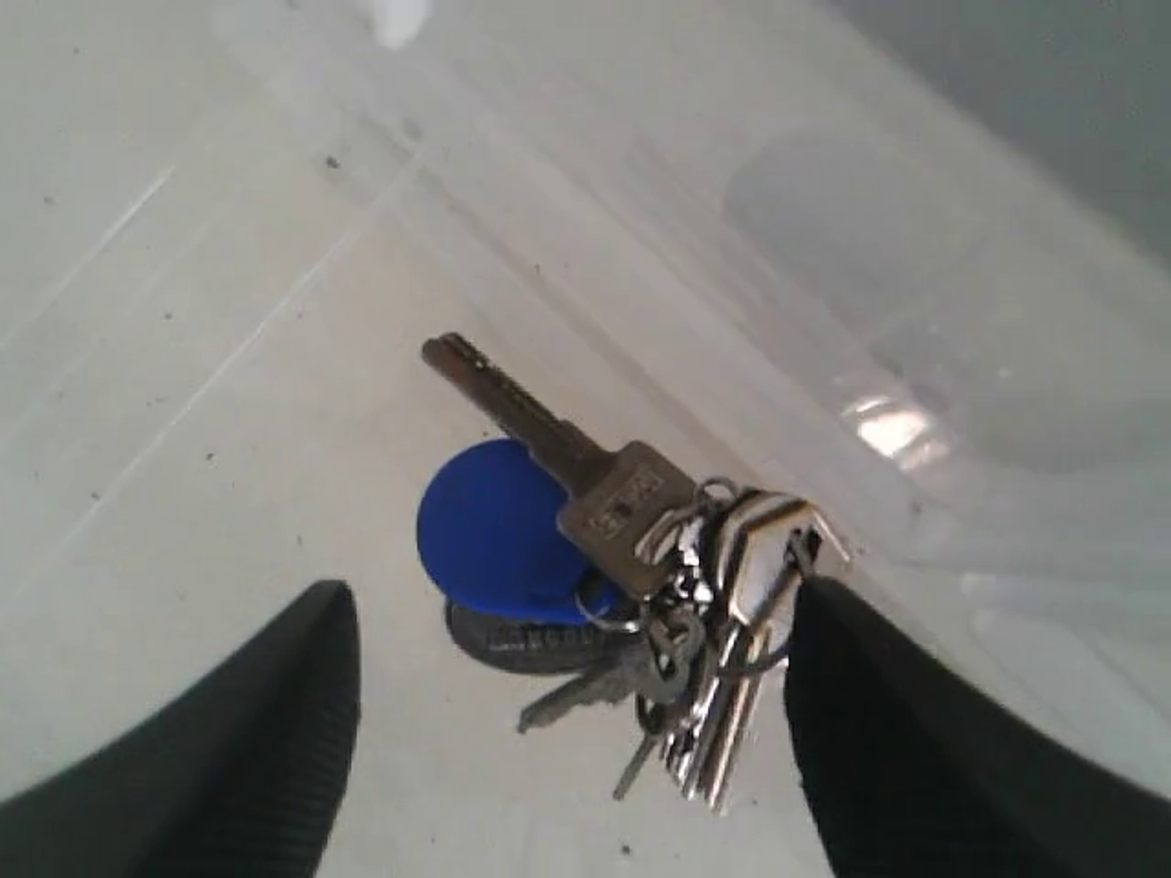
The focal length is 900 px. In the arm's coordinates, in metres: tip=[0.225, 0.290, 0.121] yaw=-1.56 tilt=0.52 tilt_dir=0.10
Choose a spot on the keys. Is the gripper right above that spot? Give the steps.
Keys: at (632, 513)
Where the gripper would land: (585, 624)
Gap right in the picture ≈ 0.008 m
Gap up in the picture ≈ 0.018 m
Picture right, in the arm's axes = (cos(yaw), sin(yaw)) = (cos(-1.56), sin(-1.56)) = (0.011, -1.000)
Picture up, in the arm's axes = (-sin(yaw), cos(yaw)) = (1.000, 0.011)
Move = gap right × picture right + gap up × picture up = 0.008 × (0.011, -1.000) + 0.018 × (1.000, 0.011) = (0.018, -0.008) m
Target = tip + move = (0.225, 0.290) + (0.018, -0.008) = (0.243, 0.282) m
Distance to move = √(0.018² + (-0.008)²) = 0.01970 m
Lined up (within 0.02 m)? 0.01970 < 0.02, so yes
